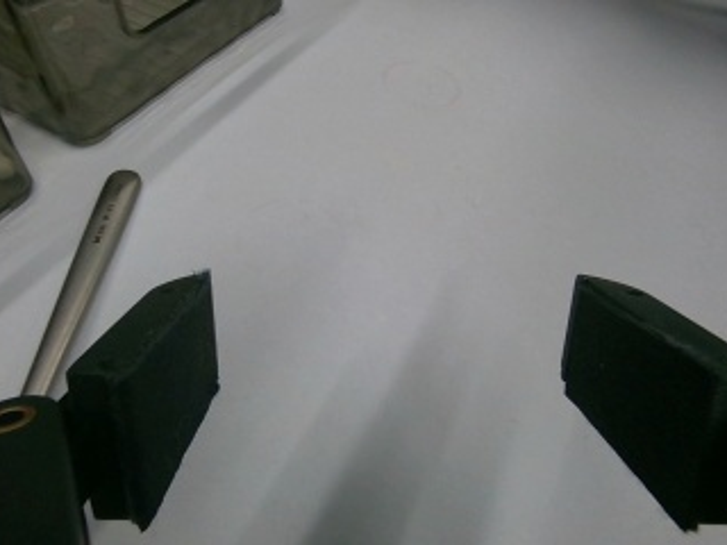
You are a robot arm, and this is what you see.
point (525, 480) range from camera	14 cm
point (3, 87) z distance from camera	19 cm
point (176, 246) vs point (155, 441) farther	point (176, 246)
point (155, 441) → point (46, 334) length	10 cm
